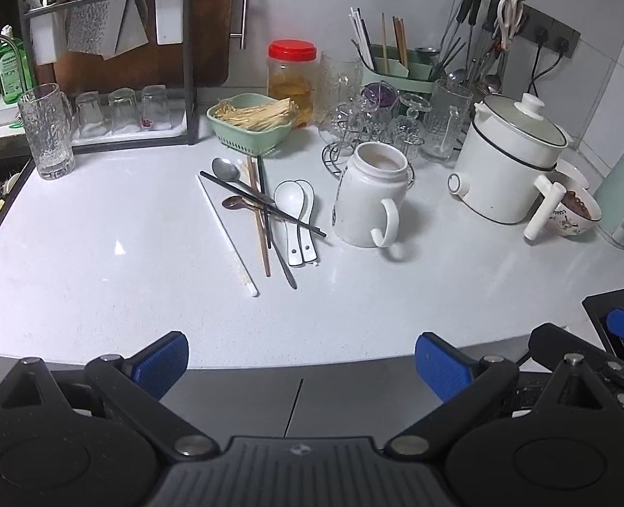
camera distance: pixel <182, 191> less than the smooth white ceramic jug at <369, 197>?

nope

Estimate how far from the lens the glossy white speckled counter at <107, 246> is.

17.4in or so.

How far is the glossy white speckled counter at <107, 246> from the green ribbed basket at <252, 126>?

My estimate is 12.4in.

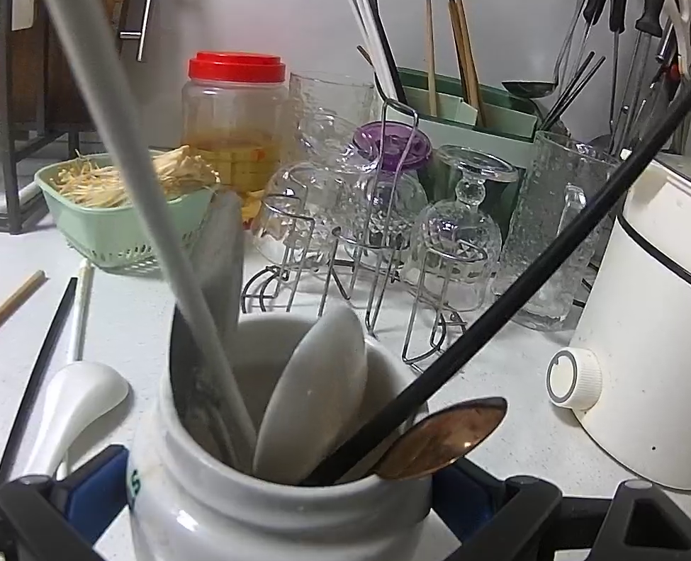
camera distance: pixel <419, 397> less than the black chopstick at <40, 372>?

yep

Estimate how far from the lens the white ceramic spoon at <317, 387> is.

4.5in or so.

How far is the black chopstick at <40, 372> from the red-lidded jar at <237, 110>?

My estimate is 11.4in.

